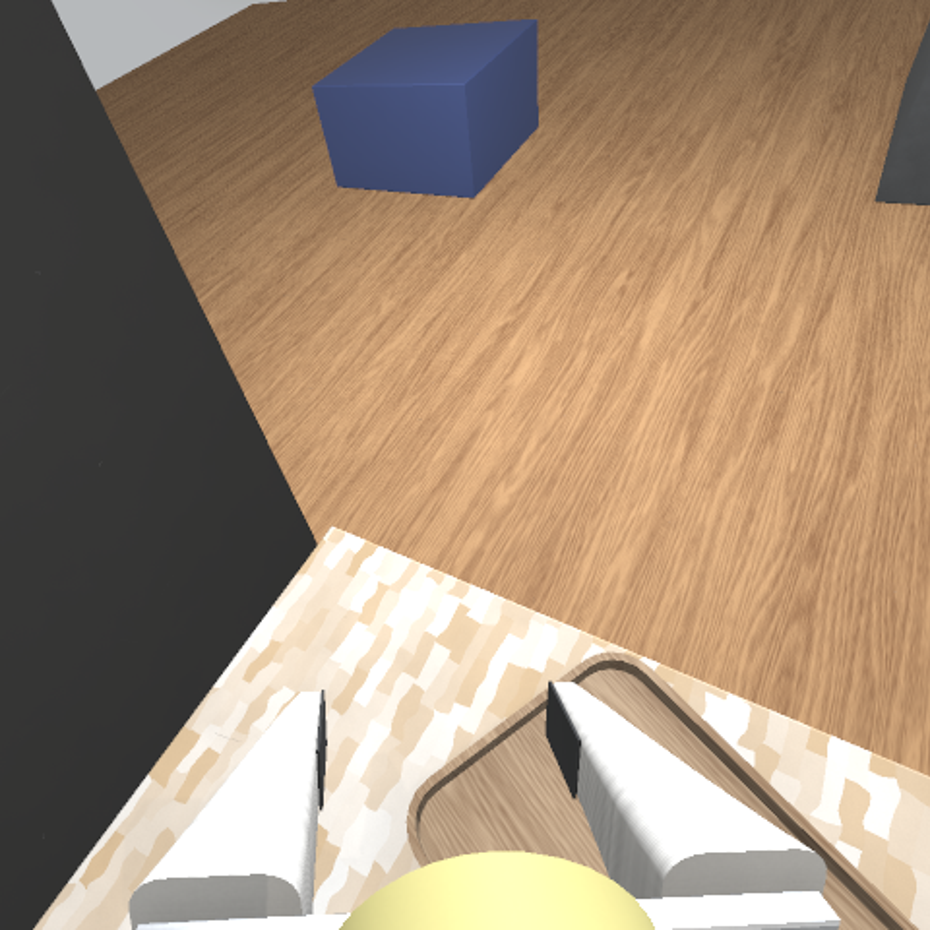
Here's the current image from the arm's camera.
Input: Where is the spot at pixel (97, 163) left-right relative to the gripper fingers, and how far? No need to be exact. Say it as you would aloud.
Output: left: fourteen centimetres
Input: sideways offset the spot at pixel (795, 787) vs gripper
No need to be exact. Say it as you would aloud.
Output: right: nineteen centimetres
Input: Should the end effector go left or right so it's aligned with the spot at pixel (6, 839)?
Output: left
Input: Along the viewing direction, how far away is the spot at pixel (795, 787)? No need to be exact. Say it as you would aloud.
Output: twenty-nine centimetres
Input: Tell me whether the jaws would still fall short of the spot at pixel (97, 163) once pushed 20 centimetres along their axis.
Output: no
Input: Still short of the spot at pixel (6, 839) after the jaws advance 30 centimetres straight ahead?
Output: no
